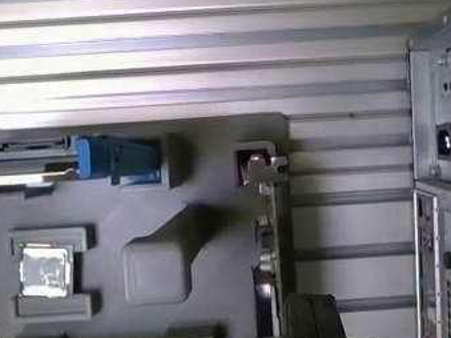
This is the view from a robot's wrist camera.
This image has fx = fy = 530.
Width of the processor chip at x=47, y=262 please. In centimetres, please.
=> 3.6
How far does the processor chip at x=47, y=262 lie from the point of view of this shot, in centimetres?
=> 36.1
